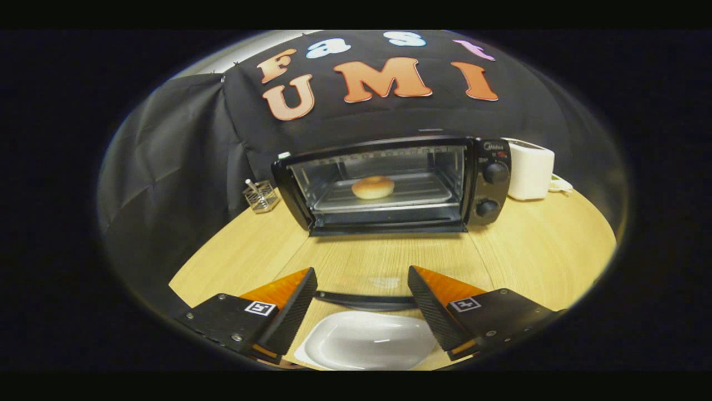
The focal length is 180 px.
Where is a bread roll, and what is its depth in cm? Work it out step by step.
Pixel: (374, 187)
Opposite edges: (351, 187), (394, 187)
Apparent size = 394 - 351 = 43 px
True size: about 7.7 cm
Depth = focal length * true size / apparent size = 180 * 7.7 / 43 = 32.2 cm
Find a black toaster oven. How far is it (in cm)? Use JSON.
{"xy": [446, 171], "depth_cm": 31.7}
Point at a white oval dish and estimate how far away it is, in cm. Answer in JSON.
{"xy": [359, 340], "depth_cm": 15.1}
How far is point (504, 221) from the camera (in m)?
0.272
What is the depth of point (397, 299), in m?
0.179
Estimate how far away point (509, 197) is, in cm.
34.4
